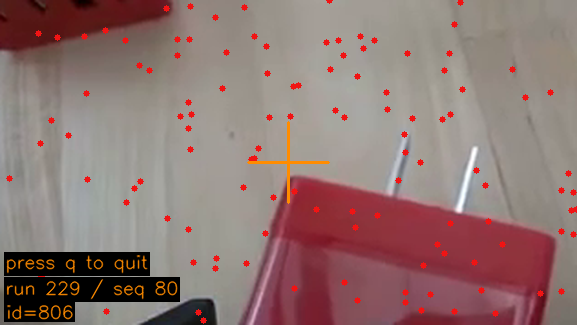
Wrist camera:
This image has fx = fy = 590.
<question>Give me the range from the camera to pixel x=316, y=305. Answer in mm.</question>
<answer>90 mm</answer>
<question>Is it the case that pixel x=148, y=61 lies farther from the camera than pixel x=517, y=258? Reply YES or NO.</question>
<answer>YES</answer>
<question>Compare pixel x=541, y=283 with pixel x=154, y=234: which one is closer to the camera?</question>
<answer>pixel x=541, y=283</answer>
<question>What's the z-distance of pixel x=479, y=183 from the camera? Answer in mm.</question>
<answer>119 mm</answer>
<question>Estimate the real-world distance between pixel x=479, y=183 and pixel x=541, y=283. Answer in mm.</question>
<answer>38 mm</answer>
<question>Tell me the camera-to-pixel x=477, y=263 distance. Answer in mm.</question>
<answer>87 mm</answer>
